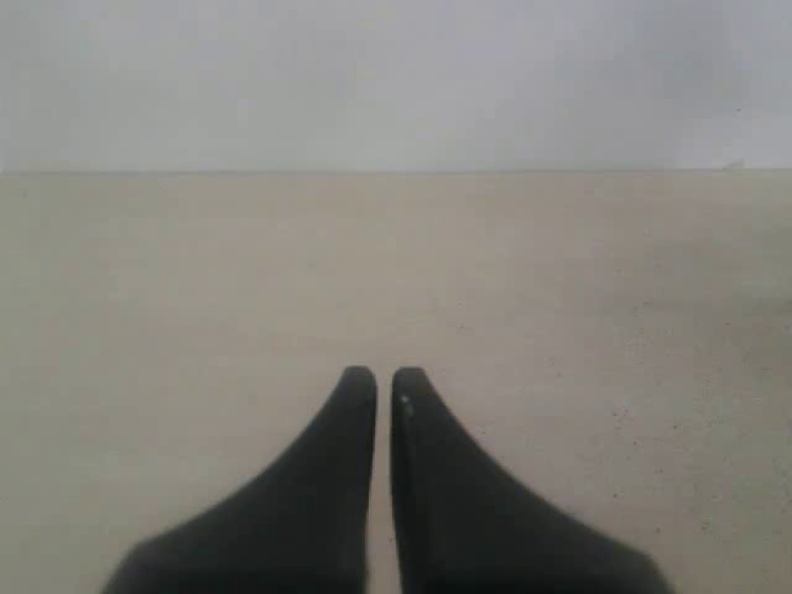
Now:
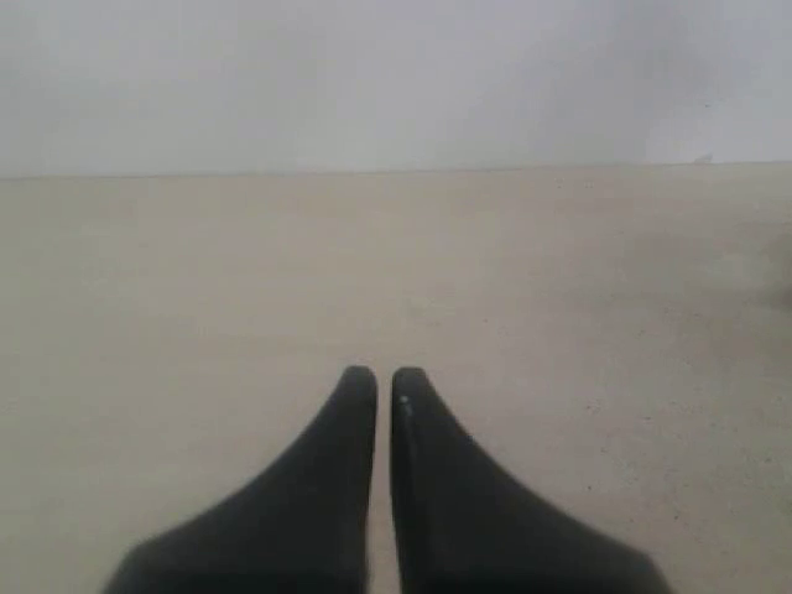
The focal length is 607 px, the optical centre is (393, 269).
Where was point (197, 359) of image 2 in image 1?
[206, 355]
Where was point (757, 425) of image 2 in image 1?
[791, 435]
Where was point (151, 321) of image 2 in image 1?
[162, 316]
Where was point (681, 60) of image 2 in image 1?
[710, 62]
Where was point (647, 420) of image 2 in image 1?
[673, 427]
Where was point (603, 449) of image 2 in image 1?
[625, 457]
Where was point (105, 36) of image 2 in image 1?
[128, 36]
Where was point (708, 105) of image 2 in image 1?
[738, 110]
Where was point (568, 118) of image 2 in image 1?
[592, 122]
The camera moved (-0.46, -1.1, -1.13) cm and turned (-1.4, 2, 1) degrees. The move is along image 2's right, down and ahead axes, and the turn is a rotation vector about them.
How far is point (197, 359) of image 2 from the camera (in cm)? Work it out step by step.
Same point in image 1: (206, 355)
Lens distortion: small
Without the rotation = (206, 355) rotated by (1.4, -2, -1) degrees = (185, 344)
Shift in y = 344 - 359 = -15 px
Pixels from centre = 344 - 269 = 75 px
Depth = (focal length * move down - pixels from centre * move ahead) / shift = (607 * (-1.1) - 75 * (-1.13)) / (-15) = (-667.7 - (-84.75)) / (-15) = -582.95 / (-15) = 38.9 cm
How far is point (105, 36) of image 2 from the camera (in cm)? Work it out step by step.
Same point in image 1: (128, 36)
Lens distortion: small
Without the rotation = (128, 36) rotated by (1.4, -2, -1) degrees = (95, 20)
Shift in y = 20 - 36 = -16 px
Pixels from centre = 20 - 269 = -249 px
Depth = (focal length * move down - pixels from centre * move ahead) / shift = (607 * (-1.1) - (-249) * (-1.13)) / (-16) = (-667.7 - 281.37) / (-16) = -949.07 / (-16) = 59.3 cm
